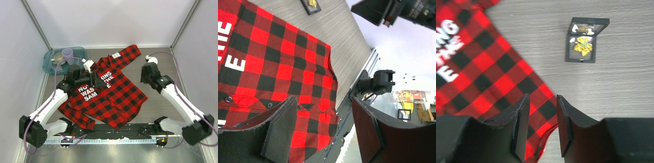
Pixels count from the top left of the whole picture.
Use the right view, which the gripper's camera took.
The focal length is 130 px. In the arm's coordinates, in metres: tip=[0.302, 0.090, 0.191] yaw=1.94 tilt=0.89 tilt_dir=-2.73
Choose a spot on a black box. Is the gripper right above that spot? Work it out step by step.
Black box: at (589, 21)
Where the gripper would land: (547, 89)
Offset right in the picture ~ 0.078 m
Offset up in the picture ~ 0.130 m
Picture right, in the arm's axes = (cos(yaw), sin(yaw)) = (cos(1.94), sin(1.94)) = (-0.361, 0.933)
Picture up, in the arm's axes = (-sin(yaw), cos(yaw)) = (-0.933, -0.361)
Move = offset right * picture right + offset up * picture up = 0.078 * (-0.361, 0.933) + 0.130 * (-0.933, -0.361) = (-0.149, 0.026) m
Target = tip + move = (0.302, 0.090) + (-0.149, 0.026) = (0.153, 0.116) m
Length of the move = sqrt((-0.149)**2 + 0.026**2) = 0.151 m
Lined up (within 0.02 m)? 0.151 >= 0.02, so no
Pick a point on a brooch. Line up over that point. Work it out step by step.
Brooch: at (583, 45)
Where the gripper would land: (547, 89)
Offset right in the picture ~ 0.085 m
Offset up in the picture ~ 0.104 m
Picture right, in the arm's axes = (cos(yaw), sin(yaw)) = (cos(1.94), sin(1.94)) = (-0.361, 0.933)
Picture up, in the arm's axes = (-sin(yaw), cos(yaw)) = (-0.933, -0.361)
Move = offset right * picture right + offset up * picture up = 0.085 * (-0.361, 0.933) + 0.104 * (-0.933, -0.361) = (-0.128, 0.042) m
Target = tip + move = (0.302, 0.090) + (-0.128, 0.042) = (0.174, 0.132) m
Length of the move = sqrt((-0.128)**2 + 0.042**2) = 0.135 m
Lined up already (within 0.02 m)? 0.135 >= 0.02, so no
